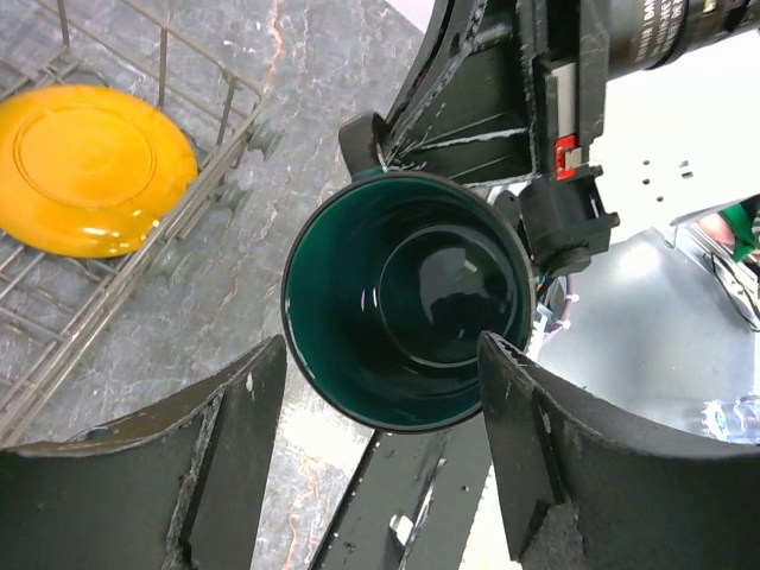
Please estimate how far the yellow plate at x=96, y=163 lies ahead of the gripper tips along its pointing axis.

The yellow plate at x=96, y=163 is 0.207 m ahead.

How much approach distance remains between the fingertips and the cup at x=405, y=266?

0.057 m more.

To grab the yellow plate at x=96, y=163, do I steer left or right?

left

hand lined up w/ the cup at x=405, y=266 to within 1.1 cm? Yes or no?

no

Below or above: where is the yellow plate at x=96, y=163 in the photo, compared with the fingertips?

In the photo, the yellow plate at x=96, y=163 is above the fingertips.

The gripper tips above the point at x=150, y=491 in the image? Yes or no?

Yes.

